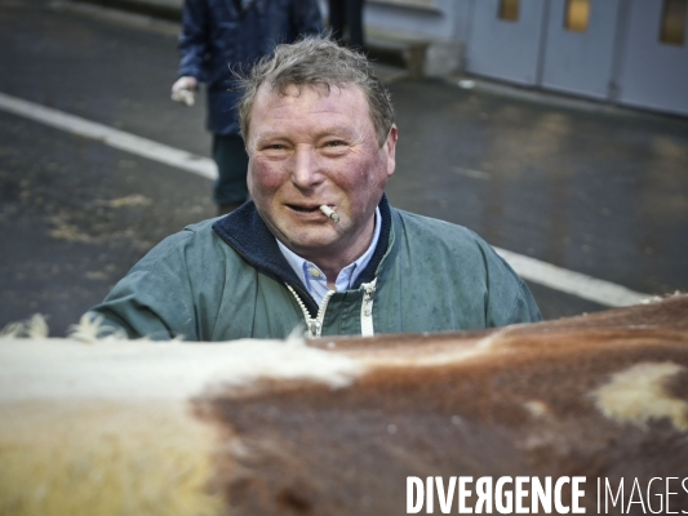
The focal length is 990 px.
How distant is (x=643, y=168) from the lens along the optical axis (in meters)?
7.33

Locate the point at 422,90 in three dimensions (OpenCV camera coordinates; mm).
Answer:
(743, -1577, 9375)

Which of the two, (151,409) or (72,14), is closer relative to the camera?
(151,409)

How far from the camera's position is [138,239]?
229 inches

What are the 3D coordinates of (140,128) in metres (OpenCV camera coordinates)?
(-1.63, -1.04, 7.96)

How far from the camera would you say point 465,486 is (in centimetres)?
120

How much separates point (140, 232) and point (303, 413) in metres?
4.86

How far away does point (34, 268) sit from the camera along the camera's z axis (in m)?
5.34

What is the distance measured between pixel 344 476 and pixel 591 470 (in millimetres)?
315

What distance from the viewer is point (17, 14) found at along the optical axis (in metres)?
12.2

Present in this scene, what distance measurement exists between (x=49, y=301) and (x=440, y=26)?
6.17 meters

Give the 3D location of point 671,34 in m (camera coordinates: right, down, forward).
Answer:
(2.83, -1.93, 8.55)

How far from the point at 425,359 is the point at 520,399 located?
0.46 feet

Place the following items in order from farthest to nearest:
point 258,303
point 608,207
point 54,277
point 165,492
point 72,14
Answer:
point 72,14
point 608,207
point 54,277
point 258,303
point 165,492

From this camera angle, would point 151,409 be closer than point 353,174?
Yes

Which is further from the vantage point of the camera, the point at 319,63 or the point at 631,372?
the point at 319,63

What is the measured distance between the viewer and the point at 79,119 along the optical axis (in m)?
8.08

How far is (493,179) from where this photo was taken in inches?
276

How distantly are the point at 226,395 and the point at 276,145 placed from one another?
0.99 meters

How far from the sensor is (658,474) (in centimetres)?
125

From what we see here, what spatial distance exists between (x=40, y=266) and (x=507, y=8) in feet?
18.9

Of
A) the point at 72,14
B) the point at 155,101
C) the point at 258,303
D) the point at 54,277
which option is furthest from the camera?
the point at 72,14

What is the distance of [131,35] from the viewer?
36.7ft
